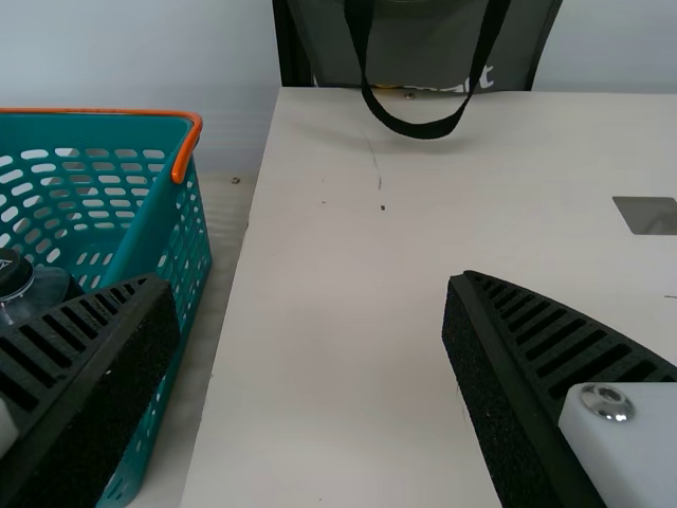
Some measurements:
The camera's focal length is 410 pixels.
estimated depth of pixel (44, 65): 72.5cm
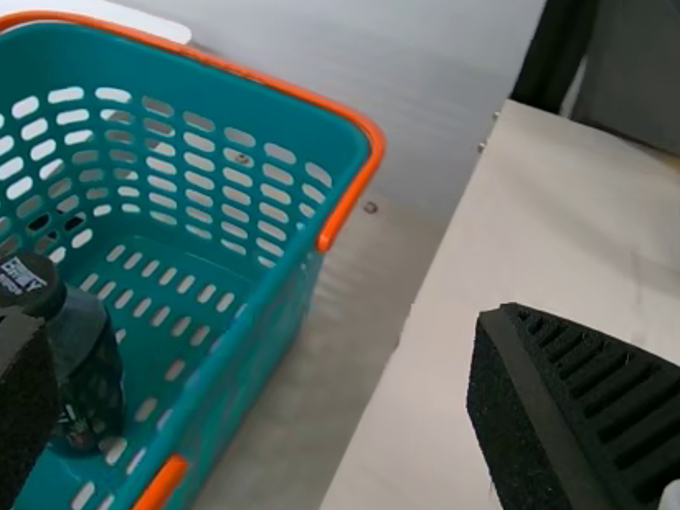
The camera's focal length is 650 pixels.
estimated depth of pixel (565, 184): 45.7cm
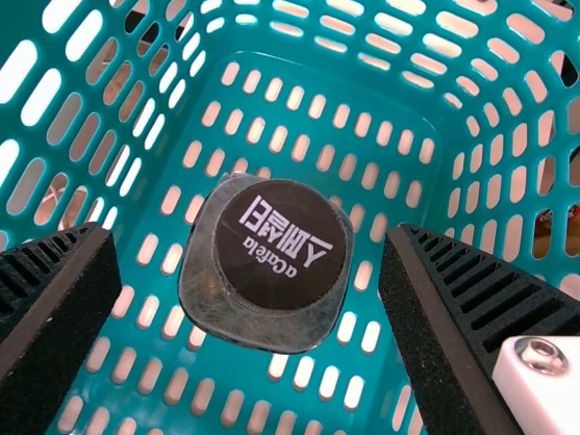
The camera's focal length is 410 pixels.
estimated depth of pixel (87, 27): 17.4cm
